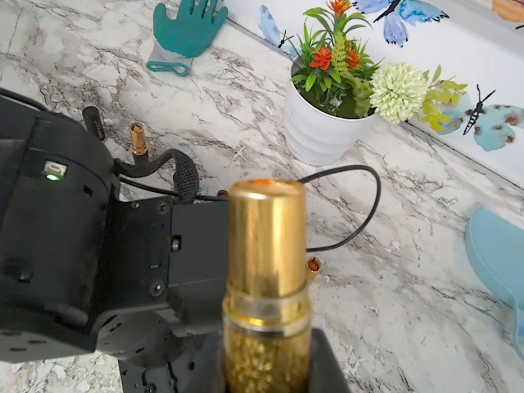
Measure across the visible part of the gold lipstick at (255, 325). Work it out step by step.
True size ≈ 1.8 cm
Opposite edges: (224, 325), (310, 325)
Size in pixels = 310 − 224 = 86 px
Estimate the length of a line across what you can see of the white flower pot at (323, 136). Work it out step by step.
True size ≈ 9.6 cm
Opposite edges: (283, 117), (353, 143)
Size in pixels = √((353 − 283)² + (143 − 117)²) = 75 px
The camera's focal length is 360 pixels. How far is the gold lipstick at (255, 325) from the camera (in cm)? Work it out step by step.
Distance = focal length × true size ÷ size in pixels = 360 × 1.8 ÷ 86 = 7.5 cm
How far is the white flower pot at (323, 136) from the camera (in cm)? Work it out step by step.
Distance = focal length × true size ÷ size in pixels = 360 × 9.6 ÷ 75 = 46.1 cm
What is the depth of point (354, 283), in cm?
42.3
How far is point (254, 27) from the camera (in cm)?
71.0
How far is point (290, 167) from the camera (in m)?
0.510
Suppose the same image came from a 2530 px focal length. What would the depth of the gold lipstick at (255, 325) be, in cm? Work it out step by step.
Distance = focal length × true size ÷ size in pixels = 2530 × 1.8 ÷ 86 = 53.0 cm
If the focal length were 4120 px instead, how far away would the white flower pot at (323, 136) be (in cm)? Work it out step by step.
Distance = focal length × true size ÷ size in pixels = 4120 × 9.6 ÷ 75 = 527.4 cm
